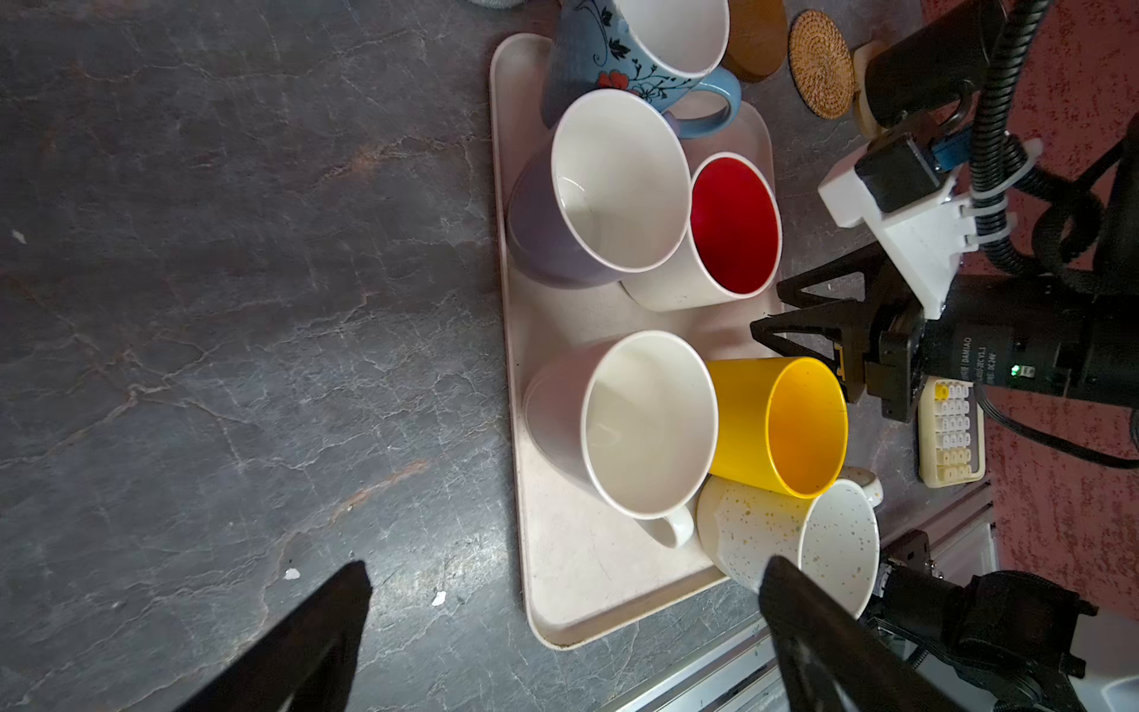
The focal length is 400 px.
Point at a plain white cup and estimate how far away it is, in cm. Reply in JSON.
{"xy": [642, 446], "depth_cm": 23.9}
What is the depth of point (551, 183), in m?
0.186
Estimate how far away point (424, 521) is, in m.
0.238
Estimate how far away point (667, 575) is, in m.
0.312
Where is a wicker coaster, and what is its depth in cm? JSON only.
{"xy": [816, 45], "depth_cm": 42.7}
